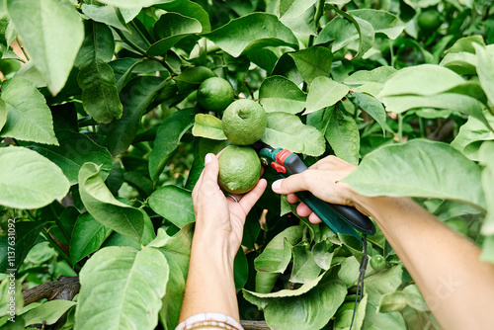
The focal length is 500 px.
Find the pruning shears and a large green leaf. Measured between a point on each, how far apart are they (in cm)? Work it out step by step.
Pruning shears: pixel (319, 206), depth ≈ 61.8 cm
Large green leaf: pixel (419, 173), depth ≈ 46.0 cm
Offset in the image plane ≈ 8.2 cm
Depth offset = 61.8 - 46.0 = 15.8 cm
Distance = sqrt(offset in the image plane^2 + depth offset^2) = sqrt(8.2^2 + 15.8^2) = 17.8 cm
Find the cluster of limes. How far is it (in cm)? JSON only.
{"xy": [237, 131], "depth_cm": 59.7}
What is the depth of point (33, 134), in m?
0.549
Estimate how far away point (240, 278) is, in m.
0.648
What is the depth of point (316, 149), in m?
0.607
